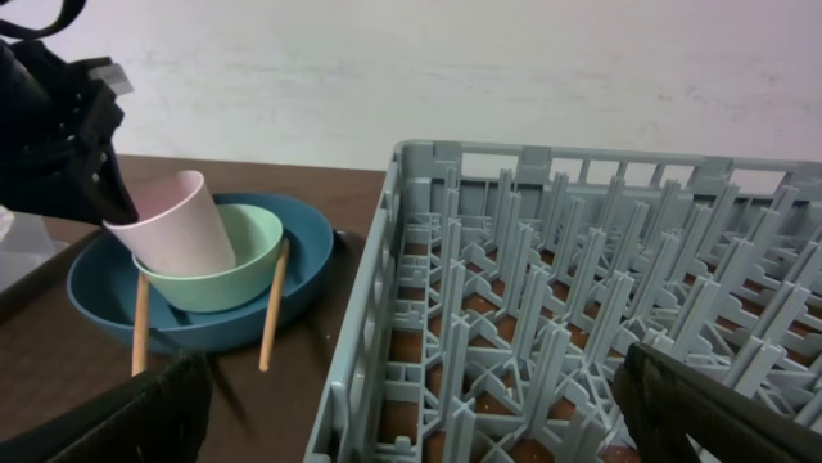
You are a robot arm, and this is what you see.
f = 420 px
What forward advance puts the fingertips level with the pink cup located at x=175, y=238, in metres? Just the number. 0.202
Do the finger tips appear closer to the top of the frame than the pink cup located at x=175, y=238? no
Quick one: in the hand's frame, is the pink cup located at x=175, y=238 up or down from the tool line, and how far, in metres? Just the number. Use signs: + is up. -0.061
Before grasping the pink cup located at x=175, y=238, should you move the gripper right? no
